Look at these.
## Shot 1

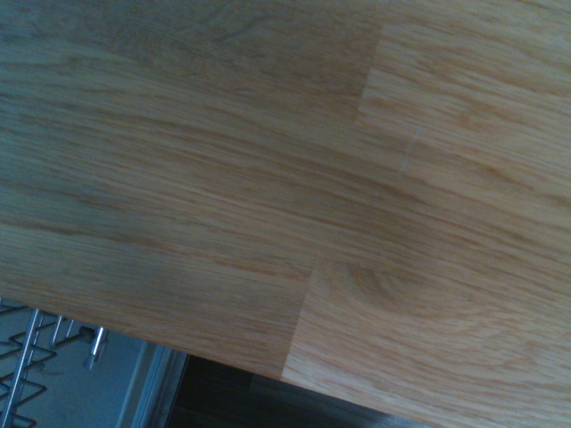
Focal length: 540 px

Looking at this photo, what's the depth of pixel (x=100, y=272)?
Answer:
18.7 centimetres
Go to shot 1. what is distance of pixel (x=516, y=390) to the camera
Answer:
18.9 centimetres
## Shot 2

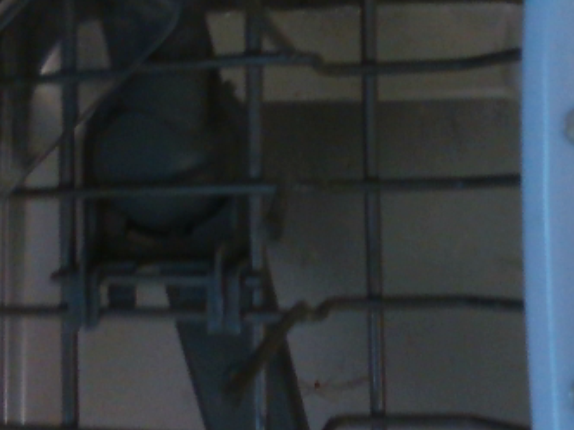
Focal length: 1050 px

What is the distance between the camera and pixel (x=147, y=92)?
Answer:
28.4 centimetres
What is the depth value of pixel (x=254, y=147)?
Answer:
27.7 centimetres
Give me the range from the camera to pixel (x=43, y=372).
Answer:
64.5 centimetres
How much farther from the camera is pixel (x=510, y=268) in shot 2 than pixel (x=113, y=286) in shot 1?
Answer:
48.1 centimetres
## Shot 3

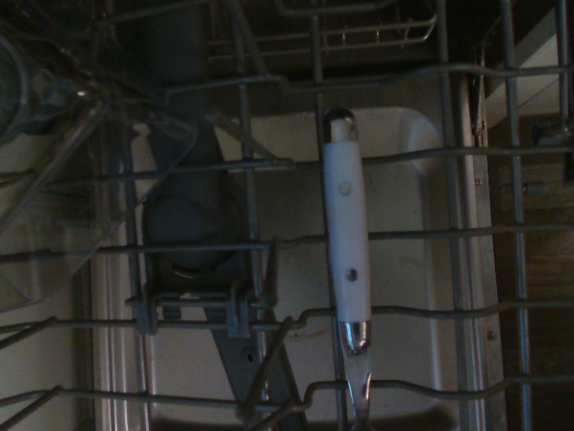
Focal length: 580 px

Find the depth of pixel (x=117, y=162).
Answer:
20.9 centimetres
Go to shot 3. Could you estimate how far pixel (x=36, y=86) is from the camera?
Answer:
14.7 centimetres
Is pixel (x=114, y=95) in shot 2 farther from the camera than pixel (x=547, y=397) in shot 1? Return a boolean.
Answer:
true
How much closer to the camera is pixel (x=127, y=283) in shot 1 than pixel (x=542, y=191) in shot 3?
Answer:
5.3 centimetres
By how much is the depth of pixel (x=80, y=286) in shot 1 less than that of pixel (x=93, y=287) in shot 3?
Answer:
40.7 centimetres
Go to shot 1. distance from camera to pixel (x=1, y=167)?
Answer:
18.5 centimetres
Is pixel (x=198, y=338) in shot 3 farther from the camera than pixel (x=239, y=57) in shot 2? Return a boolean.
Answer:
true
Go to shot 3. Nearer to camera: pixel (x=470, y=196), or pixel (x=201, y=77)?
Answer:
pixel (x=201, y=77)
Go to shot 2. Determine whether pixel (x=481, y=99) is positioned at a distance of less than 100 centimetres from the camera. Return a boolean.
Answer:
true
